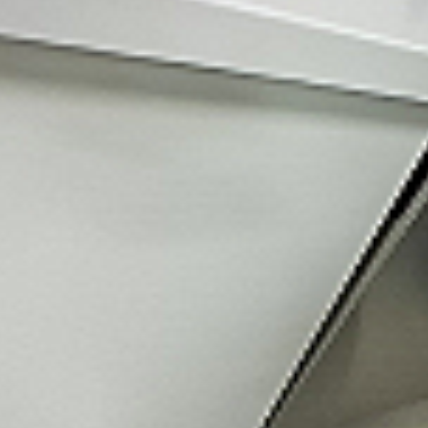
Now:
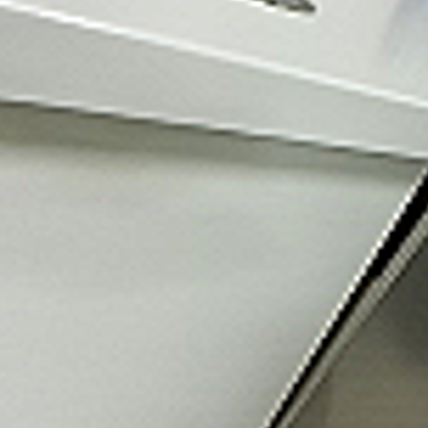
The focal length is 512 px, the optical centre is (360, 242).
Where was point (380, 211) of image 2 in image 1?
[401, 154]
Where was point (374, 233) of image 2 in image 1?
[396, 176]
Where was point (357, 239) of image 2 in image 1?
[377, 180]
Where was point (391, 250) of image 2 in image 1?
[412, 193]
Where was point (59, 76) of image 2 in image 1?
[132, 28]
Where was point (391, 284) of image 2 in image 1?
[412, 224]
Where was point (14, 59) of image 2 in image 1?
[99, 15]
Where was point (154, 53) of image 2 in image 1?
[206, 8]
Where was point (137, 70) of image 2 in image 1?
[193, 23]
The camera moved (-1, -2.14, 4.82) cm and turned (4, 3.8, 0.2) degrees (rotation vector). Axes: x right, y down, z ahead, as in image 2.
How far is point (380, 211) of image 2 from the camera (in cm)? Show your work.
Same point in image 1: (401, 154)
Lens distortion: small
With the camera's turn undone = (401, 154) rotated by (-4, -3.8, -0.2) degrees = (366, 191)
Disparity in y = 191 − 211 = -20 px
Pixels from centre = 191 − 242 = -51 px
Depth = (focal length × move down − pixels from centre × move ahead) ÷ disparity = (512 × (-2.14) − (-51) × 4.82) ÷ (-20) = (-1095.68 − (-245.82)) ÷ (-20) = -849.86 ÷ (-20) = 42.5 cm
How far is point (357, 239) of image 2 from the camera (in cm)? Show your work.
Same point in image 1: (377, 180)
Lens distortion: small
With the camera's turn undone = (377, 180) rotated by (-4, -3.8, -0.2) degrees = (343, 216)
Disparity in y = 216 − 239 = -23 px
Pixels from centre = 216 − 242 = -26 px
Depth = (focal length × move down − pixels from centre × move ahead) ÷ disparity = (512 × (-2.14) − (-26) × 4.82) ÷ (-23) = (-1095.68 − (-125.32)) ÷ (-23) = -970.36 ÷ (-23) = 42.2 cm
